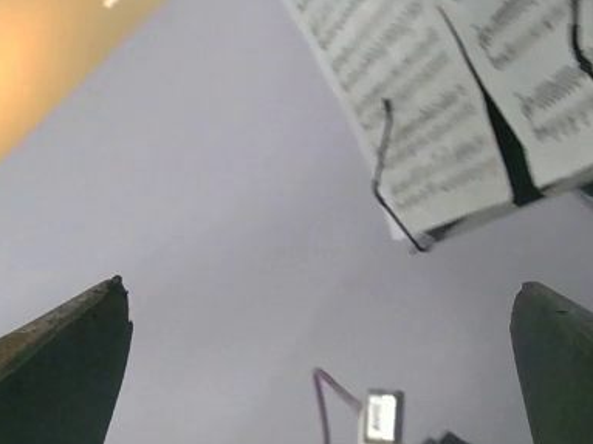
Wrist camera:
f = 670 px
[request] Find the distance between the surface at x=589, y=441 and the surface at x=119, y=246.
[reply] ~90.8 cm
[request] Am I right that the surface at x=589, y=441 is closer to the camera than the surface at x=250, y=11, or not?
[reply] yes
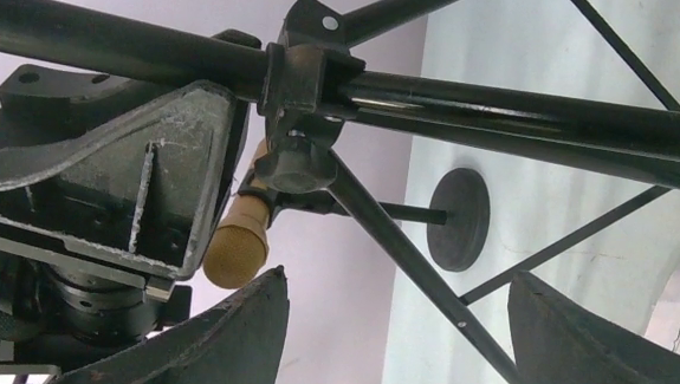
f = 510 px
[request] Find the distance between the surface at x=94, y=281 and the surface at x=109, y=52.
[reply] ~12.5 cm
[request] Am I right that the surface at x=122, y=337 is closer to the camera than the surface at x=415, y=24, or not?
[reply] yes
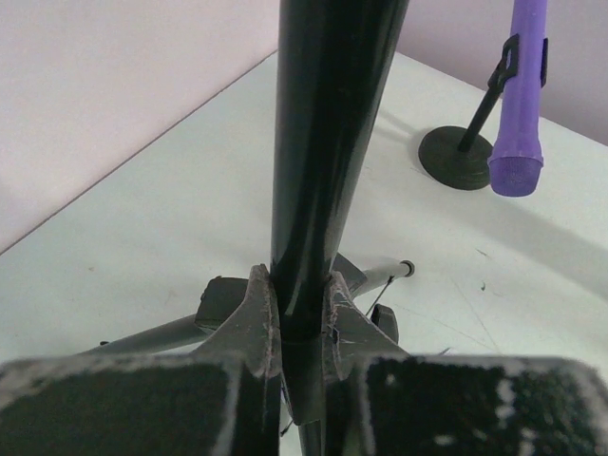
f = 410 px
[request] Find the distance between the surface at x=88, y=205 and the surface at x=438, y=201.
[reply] ~42.8 cm
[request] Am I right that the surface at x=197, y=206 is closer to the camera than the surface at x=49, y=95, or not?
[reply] no
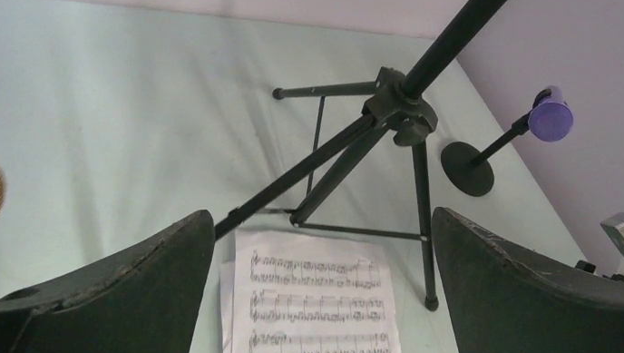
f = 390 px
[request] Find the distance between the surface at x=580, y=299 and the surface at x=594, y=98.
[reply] ~84.9 cm
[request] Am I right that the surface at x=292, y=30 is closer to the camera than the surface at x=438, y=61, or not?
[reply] no
